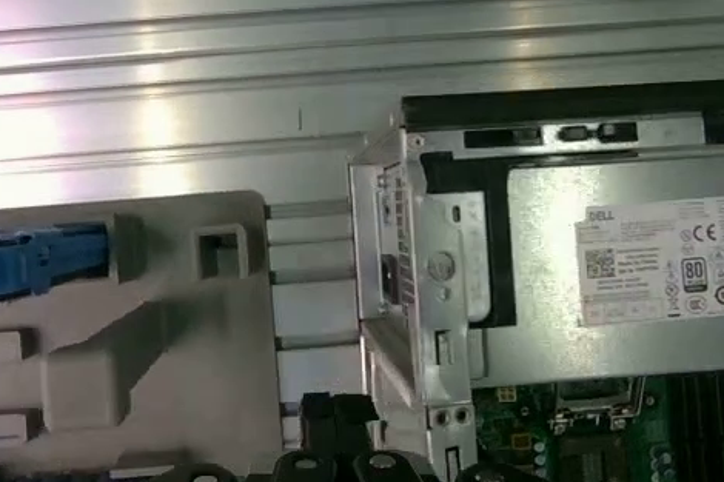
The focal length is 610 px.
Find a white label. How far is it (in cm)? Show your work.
Location: (675, 256)
Edges: (679, 200), (688, 319)
Apparent size = √((688 - 679)² + (319 - 200)²) = 119 px
Actual size ≈ 4.2 cm
Depth = focal length · actual size / apparent size = 610 · 4.2 / 119 = 21.5 cm
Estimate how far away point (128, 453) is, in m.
0.357
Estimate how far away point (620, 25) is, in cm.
38.3
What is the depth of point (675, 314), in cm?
21.5
